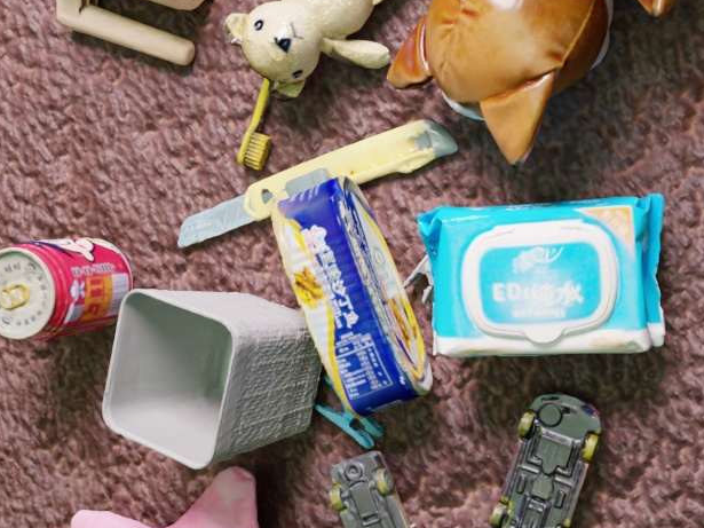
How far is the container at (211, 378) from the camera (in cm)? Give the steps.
Edges: (107, 376), (321, 376)
Physical size ≈ 13.5 cm
Size in pixels = 321 - 107 = 214 px
Focal length ≈ 1050 px
Distance from the camera = focal length * physical size / size in pixels = 1050 * 13.5 / 214 = 66.2 cm
